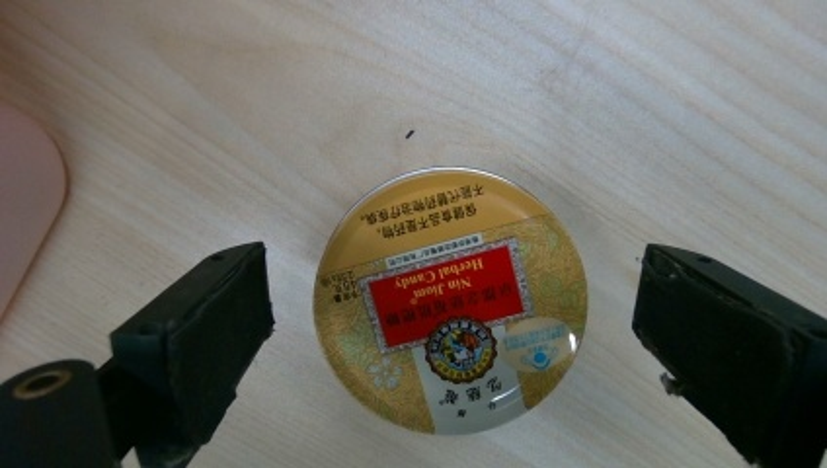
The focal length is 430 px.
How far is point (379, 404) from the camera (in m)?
0.112
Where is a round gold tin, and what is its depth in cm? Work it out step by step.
Position in the image: (449, 295)
Edges: (315, 300), (586, 300)
Size in the image = 586 − 315 = 271 px
Physical size ≈ 6.9 cm
Distance = focal length × physical size ÷ size in the image = 430 × 6.9 ÷ 271 = 10.9 cm
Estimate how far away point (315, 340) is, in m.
0.134
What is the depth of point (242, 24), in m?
0.120
